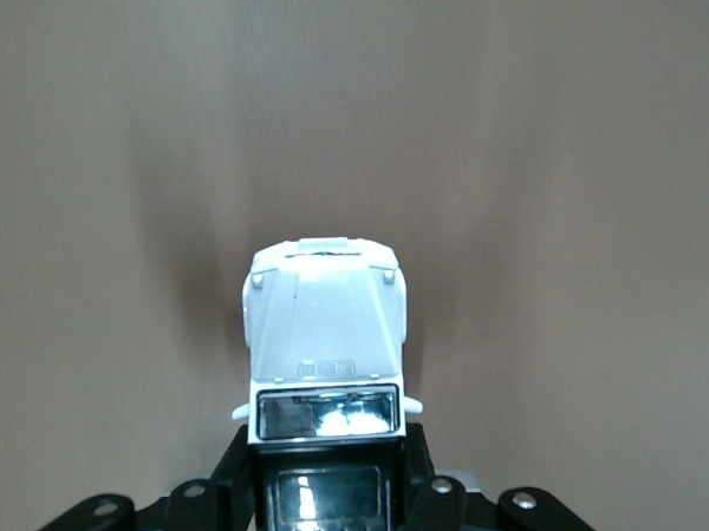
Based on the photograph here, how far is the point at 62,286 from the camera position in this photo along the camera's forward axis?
15.1cm

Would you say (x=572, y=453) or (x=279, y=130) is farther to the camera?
(x=572, y=453)

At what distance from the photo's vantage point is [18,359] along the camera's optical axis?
0.154 metres

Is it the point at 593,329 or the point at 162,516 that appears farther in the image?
the point at 593,329

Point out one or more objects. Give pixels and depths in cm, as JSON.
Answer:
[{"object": "white jeep toy", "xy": [323, 329], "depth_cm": 13.9}]

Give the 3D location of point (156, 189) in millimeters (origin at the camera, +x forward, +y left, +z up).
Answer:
(149, 64, 25)

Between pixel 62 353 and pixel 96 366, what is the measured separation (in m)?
0.012

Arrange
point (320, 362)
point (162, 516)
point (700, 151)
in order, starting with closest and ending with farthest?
point (162, 516)
point (320, 362)
point (700, 151)

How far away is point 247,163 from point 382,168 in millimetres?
45

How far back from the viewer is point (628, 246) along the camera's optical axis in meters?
0.171

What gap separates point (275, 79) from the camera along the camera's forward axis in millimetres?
148

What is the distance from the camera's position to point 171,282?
0.509 feet

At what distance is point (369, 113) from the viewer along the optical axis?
6.00 inches

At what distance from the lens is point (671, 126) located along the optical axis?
0.165m

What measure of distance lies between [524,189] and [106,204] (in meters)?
0.142

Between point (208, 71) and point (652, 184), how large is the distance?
0.530 ft

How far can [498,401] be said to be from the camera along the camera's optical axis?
176 mm

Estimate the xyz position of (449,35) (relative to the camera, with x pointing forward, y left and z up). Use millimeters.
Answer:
(151, -31, 76)
